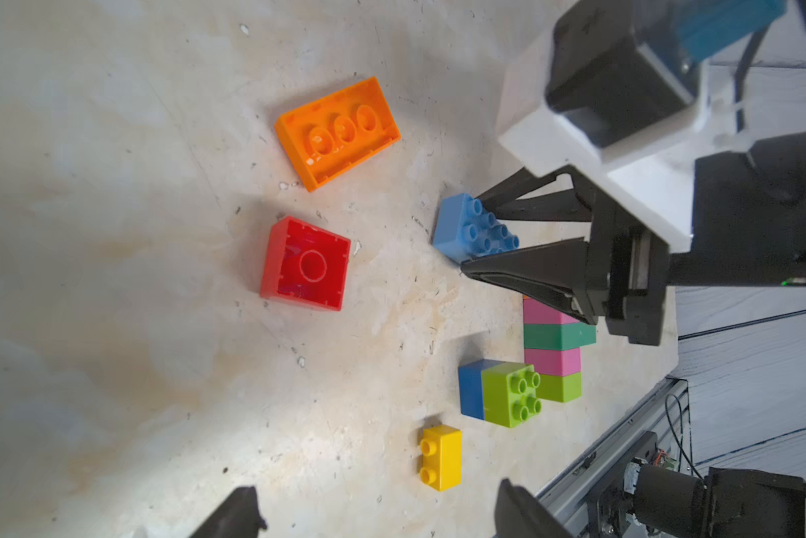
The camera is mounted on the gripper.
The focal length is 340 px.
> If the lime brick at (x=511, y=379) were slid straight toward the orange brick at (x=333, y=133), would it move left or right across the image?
left
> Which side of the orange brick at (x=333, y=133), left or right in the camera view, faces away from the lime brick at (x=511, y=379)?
left
